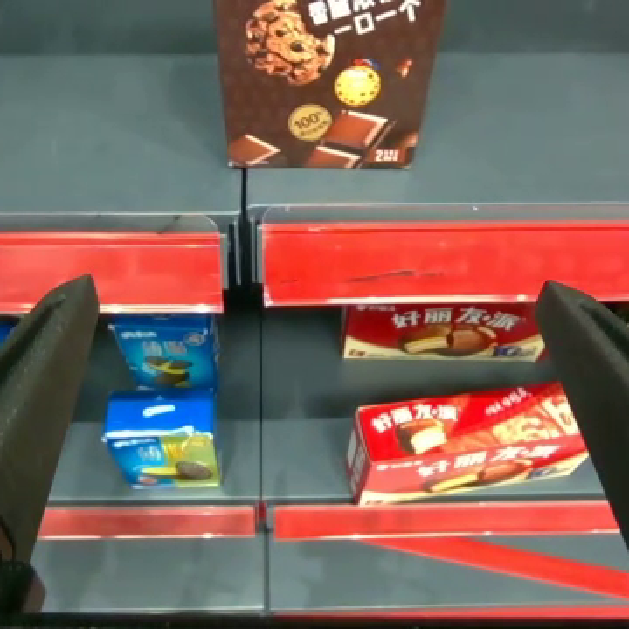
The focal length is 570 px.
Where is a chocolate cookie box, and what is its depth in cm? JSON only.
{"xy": [325, 79], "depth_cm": 25.7}
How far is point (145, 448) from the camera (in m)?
0.537
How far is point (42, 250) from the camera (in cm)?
27.1
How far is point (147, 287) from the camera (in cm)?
28.8
